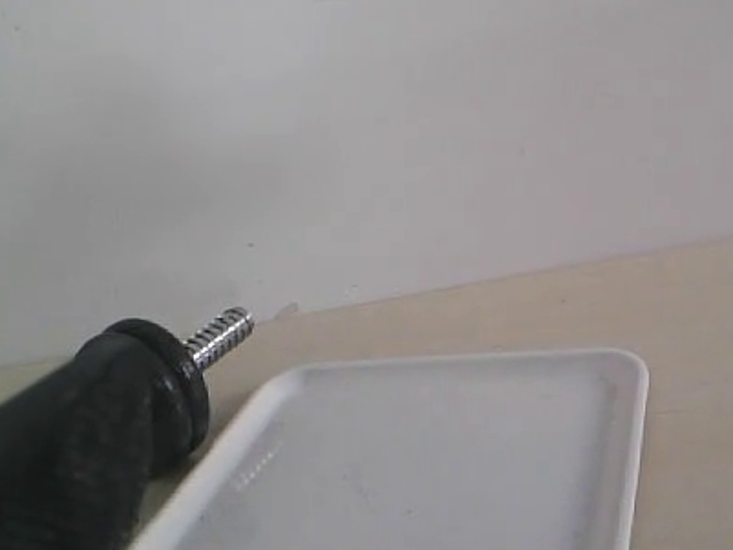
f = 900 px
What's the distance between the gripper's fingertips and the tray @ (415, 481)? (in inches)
16.0 inches
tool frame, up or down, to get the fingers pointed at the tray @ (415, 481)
down
